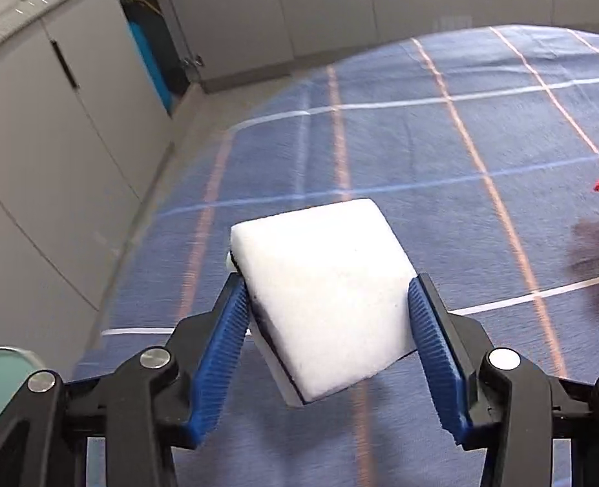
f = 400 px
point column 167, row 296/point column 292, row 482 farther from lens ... Point column 167, row 296.
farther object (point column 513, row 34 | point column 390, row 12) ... Point column 390, row 12.
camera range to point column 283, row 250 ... 11.9 centimeters.
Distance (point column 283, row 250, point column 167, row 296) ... 12.7 centimeters.
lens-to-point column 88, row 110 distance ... 94.0 centimeters.
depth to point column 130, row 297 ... 22.8 centimeters.
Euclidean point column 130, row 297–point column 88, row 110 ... 94.0 centimeters.
